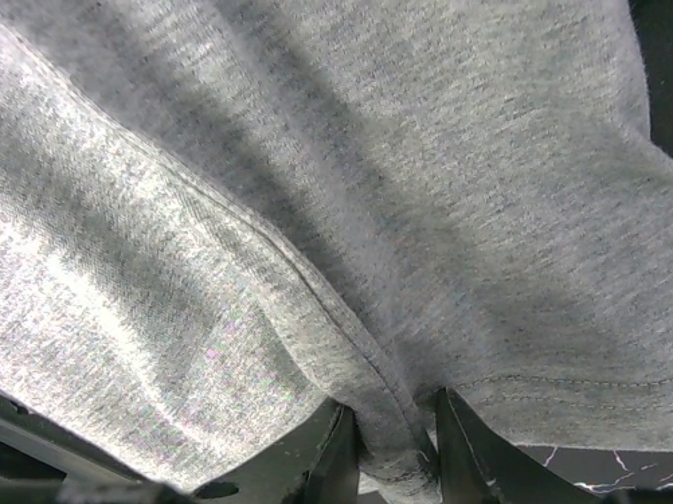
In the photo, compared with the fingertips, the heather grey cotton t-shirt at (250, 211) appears higher.
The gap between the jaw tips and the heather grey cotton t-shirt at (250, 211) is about 66 mm.
